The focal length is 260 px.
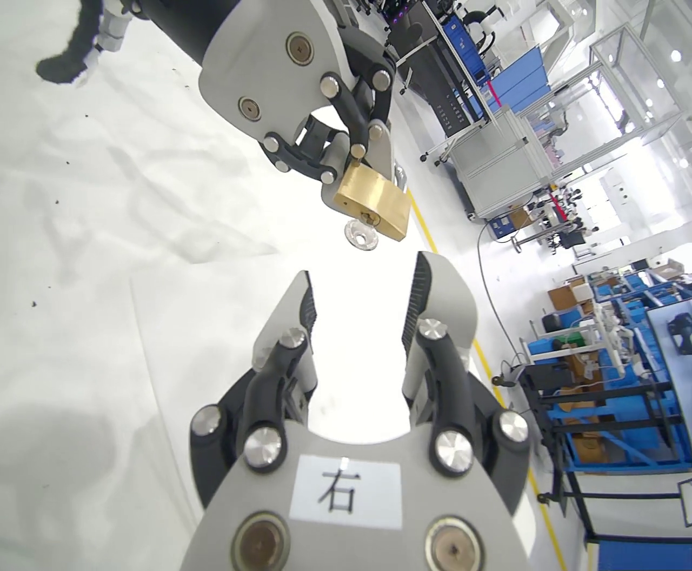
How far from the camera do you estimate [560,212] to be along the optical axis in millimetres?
3824

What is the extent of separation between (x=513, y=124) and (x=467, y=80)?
63.7cm

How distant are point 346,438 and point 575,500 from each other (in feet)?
10.85

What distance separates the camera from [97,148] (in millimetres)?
192

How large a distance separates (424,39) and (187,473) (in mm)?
3945

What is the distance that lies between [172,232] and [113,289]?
0.202 ft

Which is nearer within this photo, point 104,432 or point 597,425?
point 104,432

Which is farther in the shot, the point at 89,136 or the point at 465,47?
the point at 465,47

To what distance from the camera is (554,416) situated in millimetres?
2021

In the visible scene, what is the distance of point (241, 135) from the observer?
0.29m

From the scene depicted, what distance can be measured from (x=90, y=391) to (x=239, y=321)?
104mm

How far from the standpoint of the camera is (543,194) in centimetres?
268.8

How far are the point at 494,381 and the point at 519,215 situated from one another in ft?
7.17

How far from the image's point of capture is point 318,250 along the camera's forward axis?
0.988 ft

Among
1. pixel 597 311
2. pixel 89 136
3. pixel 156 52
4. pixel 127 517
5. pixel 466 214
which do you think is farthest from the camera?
pixel 466 214

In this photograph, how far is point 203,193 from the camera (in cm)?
23.7

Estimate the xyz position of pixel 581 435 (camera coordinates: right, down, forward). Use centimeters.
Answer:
(196.4, 141.6, 198.7)

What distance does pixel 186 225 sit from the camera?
0.22 metres

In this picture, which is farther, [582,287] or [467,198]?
[582,287]

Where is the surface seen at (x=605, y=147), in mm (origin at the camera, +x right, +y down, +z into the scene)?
(2214, -1034, 2068)

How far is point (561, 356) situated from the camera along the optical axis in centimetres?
221.2

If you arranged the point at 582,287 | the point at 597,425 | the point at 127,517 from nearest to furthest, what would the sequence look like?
the point at 127,517 → the point at 597,425 → the point at 582,287

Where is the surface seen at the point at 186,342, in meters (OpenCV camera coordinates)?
(-0.120, 0.055, 0.185)
